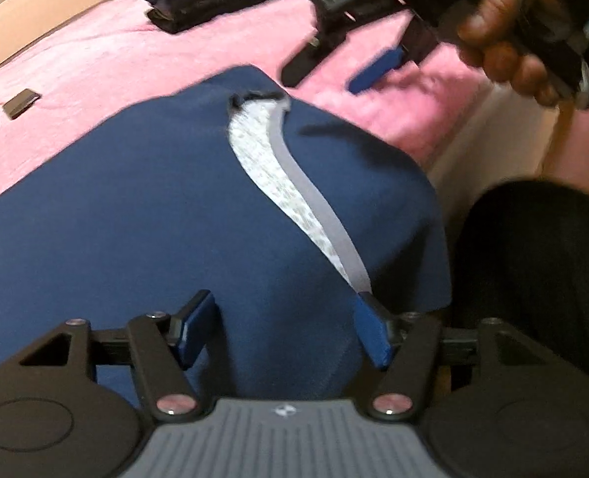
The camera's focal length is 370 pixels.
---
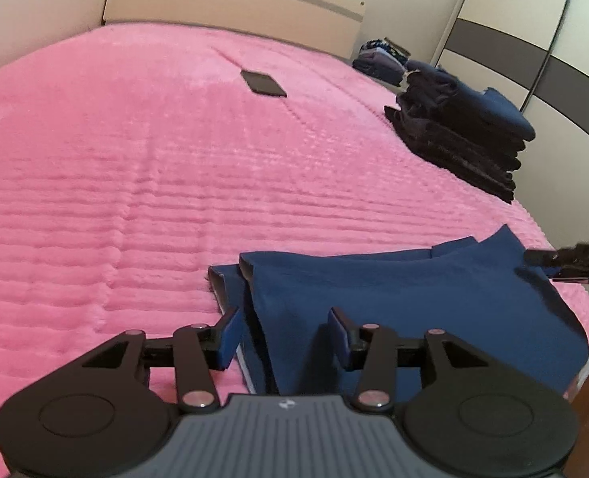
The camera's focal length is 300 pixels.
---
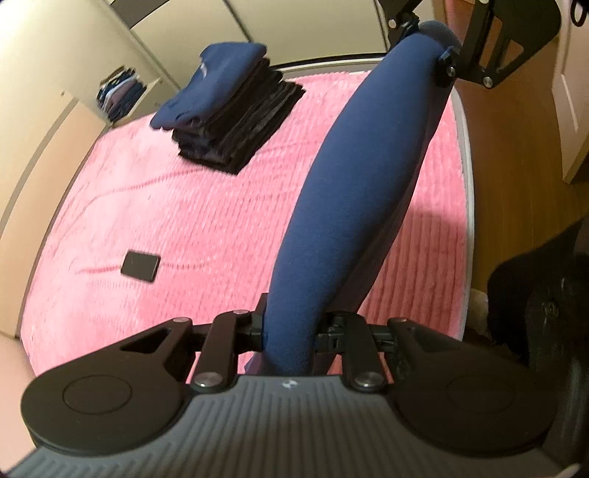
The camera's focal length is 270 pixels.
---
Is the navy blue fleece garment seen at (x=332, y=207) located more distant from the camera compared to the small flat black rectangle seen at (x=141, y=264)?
no

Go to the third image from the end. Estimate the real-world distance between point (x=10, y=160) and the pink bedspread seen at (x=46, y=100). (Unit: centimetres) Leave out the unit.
21.2

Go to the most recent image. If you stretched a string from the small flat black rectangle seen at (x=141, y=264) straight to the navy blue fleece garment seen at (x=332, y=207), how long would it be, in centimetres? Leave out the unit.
71.0

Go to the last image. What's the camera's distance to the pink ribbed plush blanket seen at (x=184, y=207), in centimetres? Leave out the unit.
69.9

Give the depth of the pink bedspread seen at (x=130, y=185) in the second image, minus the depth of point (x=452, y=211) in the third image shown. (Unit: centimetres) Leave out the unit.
-16.9

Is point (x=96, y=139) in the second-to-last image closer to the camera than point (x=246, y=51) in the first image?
yes

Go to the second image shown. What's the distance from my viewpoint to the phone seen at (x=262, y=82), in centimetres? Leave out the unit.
62.6

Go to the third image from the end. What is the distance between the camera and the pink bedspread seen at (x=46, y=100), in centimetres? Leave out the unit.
58.5

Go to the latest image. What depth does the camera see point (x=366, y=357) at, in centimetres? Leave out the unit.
7.2

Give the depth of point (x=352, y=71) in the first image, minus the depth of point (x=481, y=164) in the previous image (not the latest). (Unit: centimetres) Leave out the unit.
-24.4

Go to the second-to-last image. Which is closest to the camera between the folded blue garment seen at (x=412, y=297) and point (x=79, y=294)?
point (x=79, y=294)

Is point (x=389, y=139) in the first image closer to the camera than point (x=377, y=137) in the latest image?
no

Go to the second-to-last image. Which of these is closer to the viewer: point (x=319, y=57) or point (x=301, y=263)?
point (x=301, y=263)

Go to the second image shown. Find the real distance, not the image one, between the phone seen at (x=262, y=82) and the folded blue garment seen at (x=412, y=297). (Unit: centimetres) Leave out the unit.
60.3

